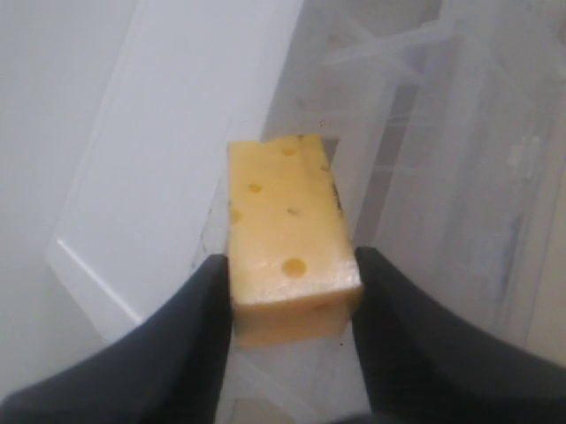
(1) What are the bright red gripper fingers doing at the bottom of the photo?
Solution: The gripper fingers are dark or black, not bright red, and they are at either side of a block.
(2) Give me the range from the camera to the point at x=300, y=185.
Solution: 12.5 cm
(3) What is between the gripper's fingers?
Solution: a yellow, sponge-like block with round spots
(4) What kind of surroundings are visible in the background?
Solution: pale, whitish surfaces that look like translucent plastic containers
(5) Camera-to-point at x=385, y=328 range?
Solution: 8.0 cm
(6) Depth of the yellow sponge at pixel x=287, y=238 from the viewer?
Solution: 11.1 cm
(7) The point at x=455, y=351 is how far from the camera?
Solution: 7.1 cm
